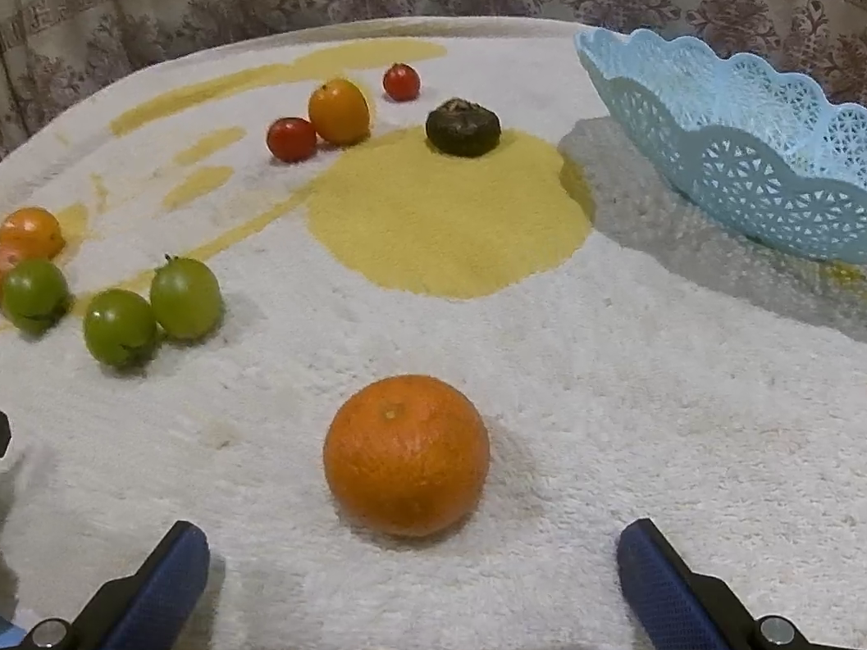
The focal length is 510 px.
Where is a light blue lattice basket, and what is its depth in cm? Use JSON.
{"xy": [794, 170], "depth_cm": 10.9}
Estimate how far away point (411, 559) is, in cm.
11.8
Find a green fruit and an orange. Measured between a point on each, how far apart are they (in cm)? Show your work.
Green fruit: pixel (184, 293), depth ≈ 16.3 cm
Orange: pixel (407, 452), depth ≈ 10.5 cm
Difference in the image plane ≈ 9.2 cm
Depth difference = 16.3 - 10.5 = 5.8 cm
Straight-line distance = √(difference in the image plane² + depth difference²) = √(9.2² + 5.8²) = 10.9 cm
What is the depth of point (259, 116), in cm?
32.0
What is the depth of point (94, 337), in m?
0.157
